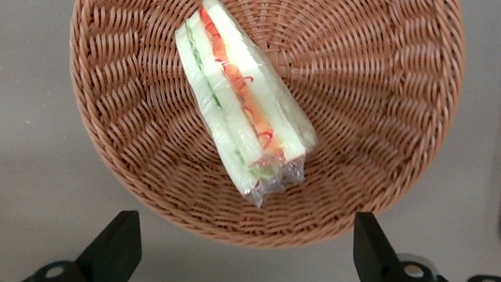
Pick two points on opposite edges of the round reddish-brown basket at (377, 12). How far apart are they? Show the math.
Physical span ≈ 28.9 cm
Opposite edges: (70, 59), (463, 59)
Span in pixels = 463 − 70 = 393 px
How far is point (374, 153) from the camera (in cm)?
31.6
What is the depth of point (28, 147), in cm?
34.5
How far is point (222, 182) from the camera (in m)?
0.34
